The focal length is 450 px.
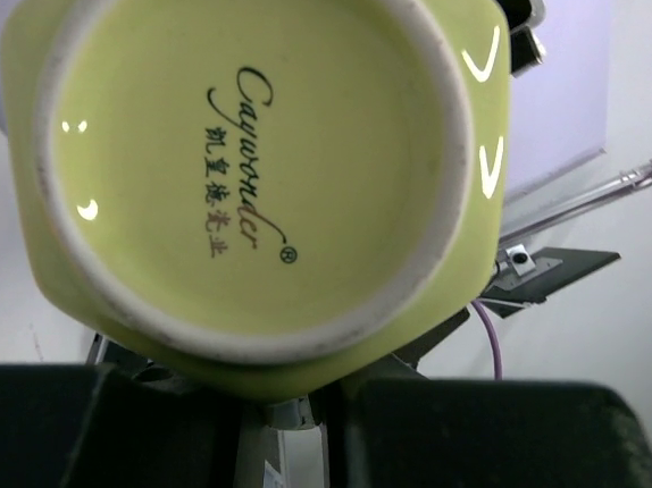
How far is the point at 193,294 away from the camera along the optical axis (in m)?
0.064

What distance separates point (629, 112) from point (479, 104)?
3.223 ft

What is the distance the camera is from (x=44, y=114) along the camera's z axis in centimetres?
6.0

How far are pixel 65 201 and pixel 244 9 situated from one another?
3.8 cm

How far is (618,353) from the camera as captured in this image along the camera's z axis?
126.1 centimetres

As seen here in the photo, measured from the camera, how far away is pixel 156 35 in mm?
63

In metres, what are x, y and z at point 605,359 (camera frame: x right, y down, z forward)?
(0.791, 0.326, 1.266)

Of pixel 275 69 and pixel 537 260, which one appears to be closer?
pixel 275 69

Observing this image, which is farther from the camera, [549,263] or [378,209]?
[549,263]

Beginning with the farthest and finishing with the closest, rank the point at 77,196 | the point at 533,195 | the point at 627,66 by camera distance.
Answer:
the point at 533,195 > the point at 627,66 > the point at 77,196

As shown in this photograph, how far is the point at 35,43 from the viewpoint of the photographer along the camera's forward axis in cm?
6.0

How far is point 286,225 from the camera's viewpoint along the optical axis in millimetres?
66

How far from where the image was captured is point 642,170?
2.670ft

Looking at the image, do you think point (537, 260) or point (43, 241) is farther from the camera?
point (537, 260)

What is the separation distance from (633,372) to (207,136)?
1611 mm

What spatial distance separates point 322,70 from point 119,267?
0.041 metres

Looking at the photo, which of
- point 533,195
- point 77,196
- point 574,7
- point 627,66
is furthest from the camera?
point 533,195

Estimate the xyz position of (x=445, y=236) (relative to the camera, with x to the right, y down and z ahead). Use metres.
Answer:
(0.018, -0.001, 0.067)

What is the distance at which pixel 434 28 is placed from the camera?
0.211 ft

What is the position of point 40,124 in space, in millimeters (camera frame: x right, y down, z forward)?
(-39, -17, 60)

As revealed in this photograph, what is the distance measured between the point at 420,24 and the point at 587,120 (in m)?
0.931

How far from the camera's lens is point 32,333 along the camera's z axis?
475 mm

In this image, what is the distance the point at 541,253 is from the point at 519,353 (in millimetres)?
380
